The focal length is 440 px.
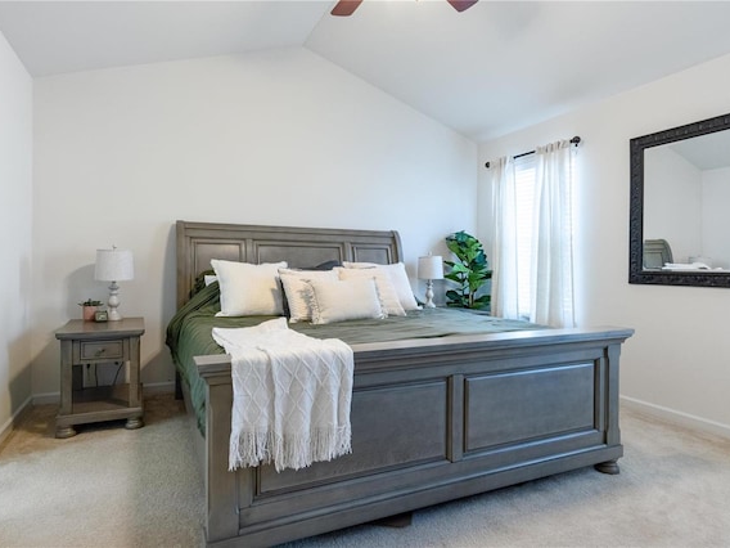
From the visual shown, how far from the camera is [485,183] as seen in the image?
5.14m

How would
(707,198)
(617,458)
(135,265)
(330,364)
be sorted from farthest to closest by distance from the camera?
(135,265) → (707,198) → (617,458) → (330,364)

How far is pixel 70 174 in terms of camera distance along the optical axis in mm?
3477

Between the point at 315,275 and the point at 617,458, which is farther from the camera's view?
the point at 315,275

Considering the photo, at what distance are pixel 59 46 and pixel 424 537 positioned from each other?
12.5ft

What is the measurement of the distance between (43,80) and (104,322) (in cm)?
198

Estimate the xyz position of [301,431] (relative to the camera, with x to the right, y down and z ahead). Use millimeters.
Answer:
(-242, 595, 1655)

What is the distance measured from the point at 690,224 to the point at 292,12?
3392 millimetres

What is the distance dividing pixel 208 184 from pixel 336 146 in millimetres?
1338

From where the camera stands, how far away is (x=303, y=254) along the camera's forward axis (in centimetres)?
417

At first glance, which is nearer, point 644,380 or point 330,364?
point 330,364

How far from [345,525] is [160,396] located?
2.51 meters

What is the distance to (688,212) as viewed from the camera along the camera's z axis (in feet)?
10.6

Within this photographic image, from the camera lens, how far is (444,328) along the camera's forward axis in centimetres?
256

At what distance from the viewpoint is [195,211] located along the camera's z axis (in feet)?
12.7

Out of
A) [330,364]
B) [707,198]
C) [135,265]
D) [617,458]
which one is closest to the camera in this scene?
[330,364]

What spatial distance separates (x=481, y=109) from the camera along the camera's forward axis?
4.49 m

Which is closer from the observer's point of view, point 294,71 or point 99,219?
point 99,219

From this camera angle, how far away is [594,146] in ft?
12.7

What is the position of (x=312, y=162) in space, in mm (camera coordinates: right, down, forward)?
(-522, -1106, 4358)

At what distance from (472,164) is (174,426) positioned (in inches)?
163

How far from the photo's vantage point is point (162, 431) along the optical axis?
9.59 ft

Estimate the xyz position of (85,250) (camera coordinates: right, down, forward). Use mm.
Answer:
(-2289, -195, 3535)
